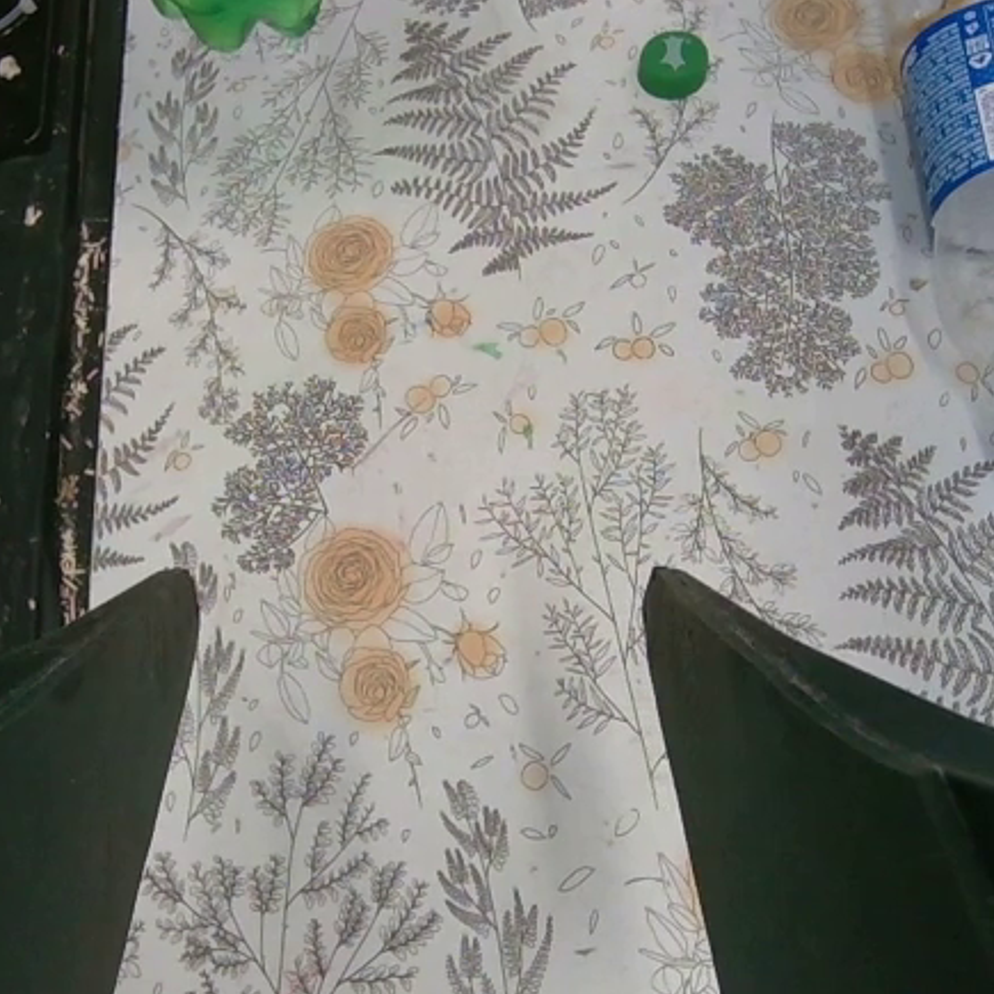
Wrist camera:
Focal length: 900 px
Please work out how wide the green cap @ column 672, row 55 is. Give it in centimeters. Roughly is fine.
approximately 3 centimeters
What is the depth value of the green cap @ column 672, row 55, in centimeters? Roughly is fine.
approximately 39 centimeters
